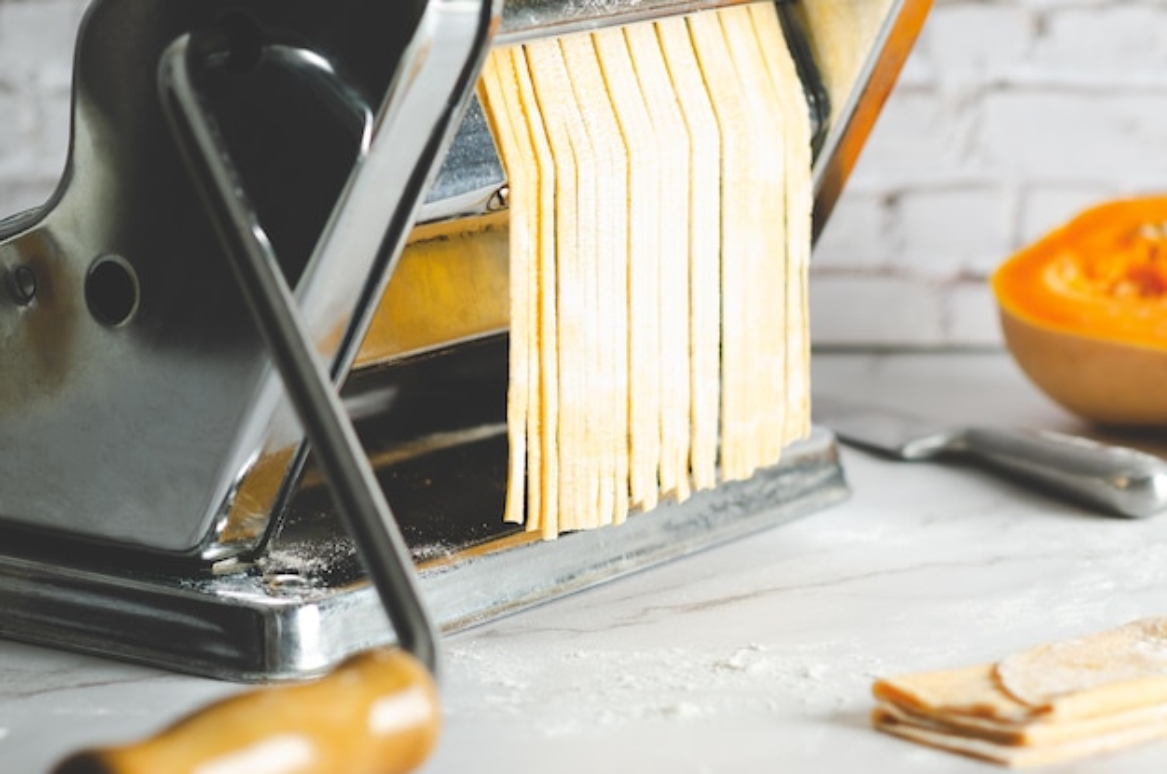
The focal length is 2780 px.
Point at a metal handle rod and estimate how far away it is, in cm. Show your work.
Location: (293, 353)
Opposite edges: (170, 45), (433, 672)
Span in pixels = sqrt((433 - 170)^2 + (672 - 45)^2) = 680 px
True span: about 12.5 cm
Depth = focal length * true span / span in pixels = 2780 * 12.5 / 680 = 51.1 cm
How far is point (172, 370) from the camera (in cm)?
55.6
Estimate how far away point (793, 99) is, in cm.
64.0
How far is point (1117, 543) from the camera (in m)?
0.67
